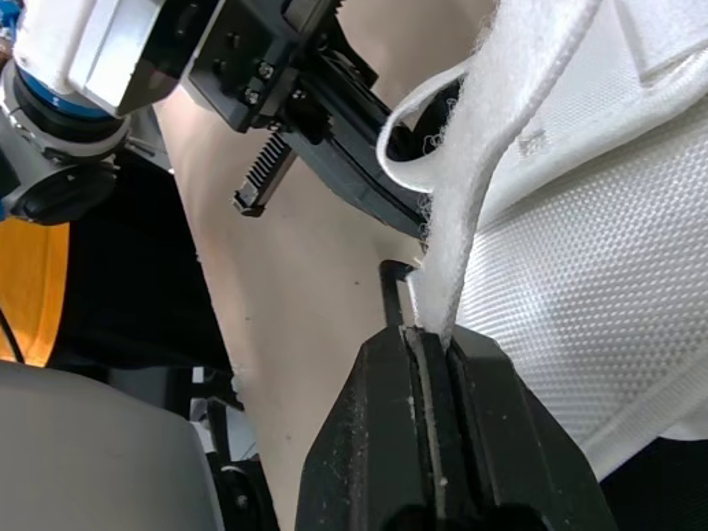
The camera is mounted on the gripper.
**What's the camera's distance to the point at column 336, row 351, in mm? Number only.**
236

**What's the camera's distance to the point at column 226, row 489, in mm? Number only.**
347

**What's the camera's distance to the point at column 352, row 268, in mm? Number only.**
237

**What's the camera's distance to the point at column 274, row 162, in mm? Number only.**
218

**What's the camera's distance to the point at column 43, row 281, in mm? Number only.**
659

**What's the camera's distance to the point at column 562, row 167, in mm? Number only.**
117

